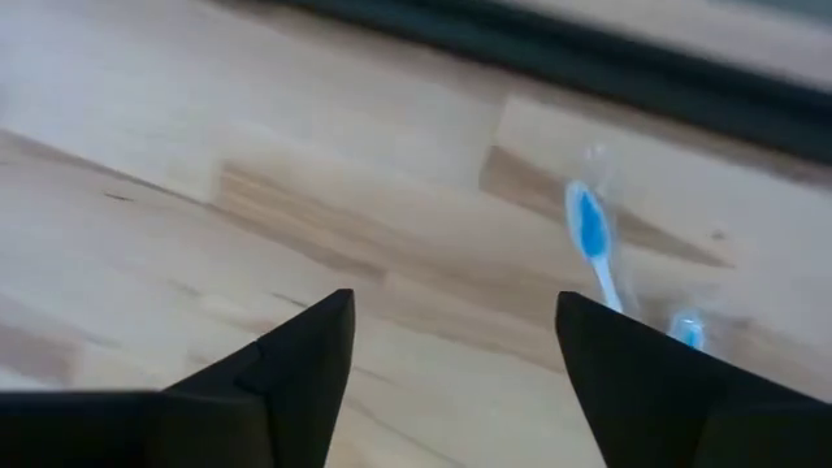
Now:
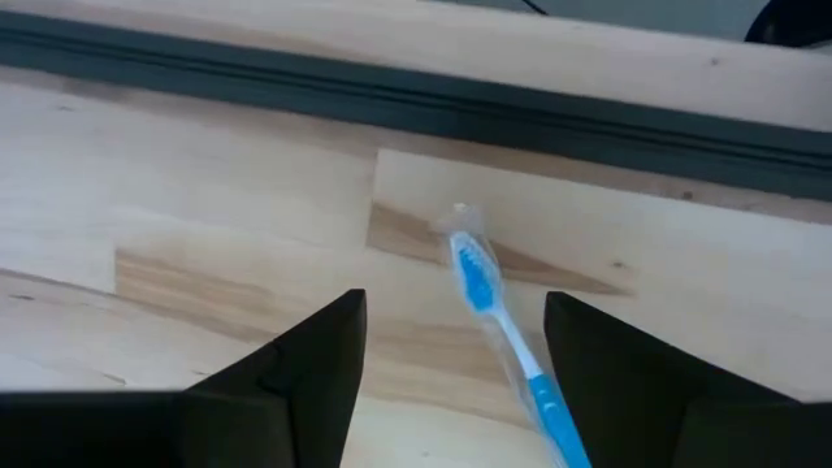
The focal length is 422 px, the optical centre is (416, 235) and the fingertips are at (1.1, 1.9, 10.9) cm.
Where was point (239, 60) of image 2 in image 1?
out of view
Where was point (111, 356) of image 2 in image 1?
[194, 269]
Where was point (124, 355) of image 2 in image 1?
[207, 269]
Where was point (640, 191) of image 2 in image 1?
[753, 168]
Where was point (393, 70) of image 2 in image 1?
[541, 18]
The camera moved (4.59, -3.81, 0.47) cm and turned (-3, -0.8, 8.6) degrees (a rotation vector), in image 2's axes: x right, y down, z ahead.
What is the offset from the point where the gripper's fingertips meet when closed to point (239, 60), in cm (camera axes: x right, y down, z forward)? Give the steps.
In image 1: out of view, so can't triangulate
Depth by eye ≈ 15.3 cm
Right of the camera = (x - centre x) · depth / focal length = (239 - 416) · 15.3 / 422 = -6.4 cm
Down from the camera = (y - centre y) · depth / focal length = (60 - 235) · 15.3 / 422 = -6.3 cm
From the fingertips = (right, down, depth) - fingertips = (-6.4, -6.3, 15.3) - (1.1, 1.9, 10.9) = (-7.5, -8.2, 4.4) cm
Between the fingers? no
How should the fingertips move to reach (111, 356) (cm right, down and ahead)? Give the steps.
In image 1: (194, 269)
Lens distortion: small
Without the rotation = (194, 269) rotated by (3, 0.8, -8.6) degrees = (208, 279)
Disparity in x = 208 - 111 = 97 px
Pixels from centre = 208 - 416 = -208 px
Depth = (focal length · move right - pixels from centre · move ahead) / disparity = (422 · 4.59 - (-208) · 0.47) / 97 = (1936.98 - (-97.76)) / 97 = 2034.74 / 97 = 21.0 cm
Right of the camera ≈ -15.4 cm
Down from the camera ≈ 6.1 cm
From the fingertips = (right, down, depth) - fingertips = (-15.4, 6.1, 21.0) - (1.1, 1.9, 10.9) = (-16.5, 4.2, 10.1) cm
Between the fingers? no
